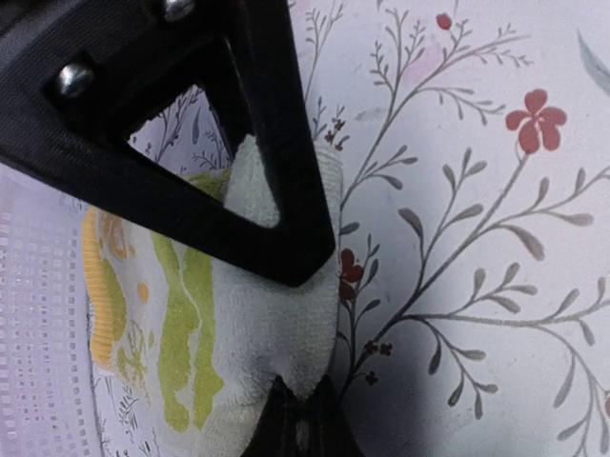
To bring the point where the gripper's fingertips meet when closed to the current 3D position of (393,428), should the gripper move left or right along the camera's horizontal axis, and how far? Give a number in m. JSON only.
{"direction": "right", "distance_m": 0.026}

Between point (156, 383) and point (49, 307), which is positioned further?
point (49, 307)

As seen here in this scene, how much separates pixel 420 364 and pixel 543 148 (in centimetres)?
6.7

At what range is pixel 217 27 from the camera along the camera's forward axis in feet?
0.195

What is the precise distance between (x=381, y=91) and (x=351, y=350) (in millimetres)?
84

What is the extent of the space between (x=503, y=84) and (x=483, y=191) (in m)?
0.033

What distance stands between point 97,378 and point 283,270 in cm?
27.1

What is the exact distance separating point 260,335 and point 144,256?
87 mm

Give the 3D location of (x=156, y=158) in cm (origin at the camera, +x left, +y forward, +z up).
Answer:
(9.6, 19.8, 4.3)

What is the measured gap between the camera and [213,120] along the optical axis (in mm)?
161

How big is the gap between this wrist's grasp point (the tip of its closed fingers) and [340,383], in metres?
0.012

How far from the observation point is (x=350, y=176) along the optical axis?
0.104m

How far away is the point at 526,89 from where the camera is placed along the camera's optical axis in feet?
0.232

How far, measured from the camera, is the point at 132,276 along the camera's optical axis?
15.0 centimetres

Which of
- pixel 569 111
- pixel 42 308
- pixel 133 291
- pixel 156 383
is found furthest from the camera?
pixel 42 308

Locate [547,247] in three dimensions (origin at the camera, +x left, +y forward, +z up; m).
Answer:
(-0.060, 0.064, -0.006)

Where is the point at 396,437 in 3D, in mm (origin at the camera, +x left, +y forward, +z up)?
(-28, 79, -63)

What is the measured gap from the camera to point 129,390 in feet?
0.613

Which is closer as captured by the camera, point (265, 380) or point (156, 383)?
point (265, 380)

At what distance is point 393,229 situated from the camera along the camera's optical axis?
9.2cm

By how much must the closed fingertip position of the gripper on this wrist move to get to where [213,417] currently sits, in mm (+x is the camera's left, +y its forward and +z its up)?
(30, 1, -14)

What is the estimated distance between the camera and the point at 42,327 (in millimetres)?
202

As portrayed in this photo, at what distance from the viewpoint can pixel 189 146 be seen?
17.2cm

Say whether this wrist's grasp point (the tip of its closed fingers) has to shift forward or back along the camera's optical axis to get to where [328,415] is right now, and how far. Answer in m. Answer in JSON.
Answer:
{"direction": "back", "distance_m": 0.025}

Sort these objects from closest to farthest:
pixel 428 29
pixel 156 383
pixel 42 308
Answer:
pixel 428 29
pixel 156 383
pixel 42 308

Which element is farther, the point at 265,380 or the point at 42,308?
the point at 42,308

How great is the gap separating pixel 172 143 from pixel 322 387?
0.164 meters
